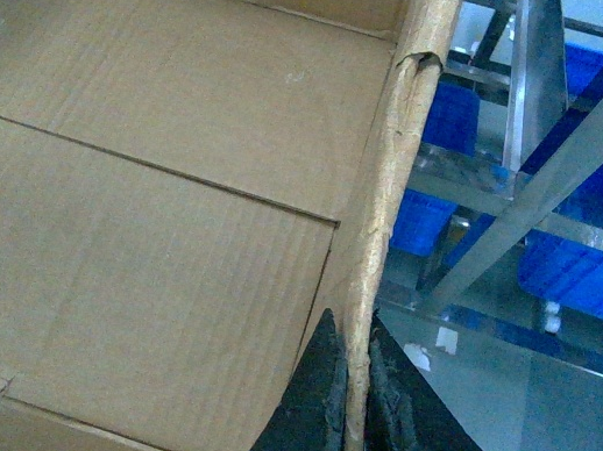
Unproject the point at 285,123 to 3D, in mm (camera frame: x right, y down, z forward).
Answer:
(-10, -64, 293)

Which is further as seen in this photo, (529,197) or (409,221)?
(409,221)

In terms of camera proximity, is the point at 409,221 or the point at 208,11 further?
the point at 409,221

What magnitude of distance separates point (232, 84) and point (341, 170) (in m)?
0.09

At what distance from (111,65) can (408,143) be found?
0.27 metres

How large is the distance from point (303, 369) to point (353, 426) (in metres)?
0.01

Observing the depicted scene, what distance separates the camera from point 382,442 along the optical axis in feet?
0.24

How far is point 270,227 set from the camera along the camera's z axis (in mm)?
271

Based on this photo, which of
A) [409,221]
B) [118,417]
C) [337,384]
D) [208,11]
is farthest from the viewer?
[409,221]

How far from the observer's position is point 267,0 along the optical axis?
1.052 feet

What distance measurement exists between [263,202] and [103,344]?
0.381 feet

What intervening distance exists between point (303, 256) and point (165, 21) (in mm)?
192

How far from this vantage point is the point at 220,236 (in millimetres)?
268

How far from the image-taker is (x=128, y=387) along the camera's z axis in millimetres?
241

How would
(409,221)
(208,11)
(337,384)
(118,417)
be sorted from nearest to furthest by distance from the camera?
(337,384), (118,417), (208,11), (409,221)

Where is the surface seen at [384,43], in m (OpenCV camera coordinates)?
(0.057, -0.125, 0.318)

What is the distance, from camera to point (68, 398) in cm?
23.8

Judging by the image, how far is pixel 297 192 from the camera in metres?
0.28

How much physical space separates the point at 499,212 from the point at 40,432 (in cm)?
41.0

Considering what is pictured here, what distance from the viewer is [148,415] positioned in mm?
237

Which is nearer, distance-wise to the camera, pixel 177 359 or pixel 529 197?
pixel 177 359

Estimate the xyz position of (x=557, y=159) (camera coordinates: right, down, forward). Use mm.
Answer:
(221, -57, 400)

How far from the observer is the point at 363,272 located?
91 millimetres
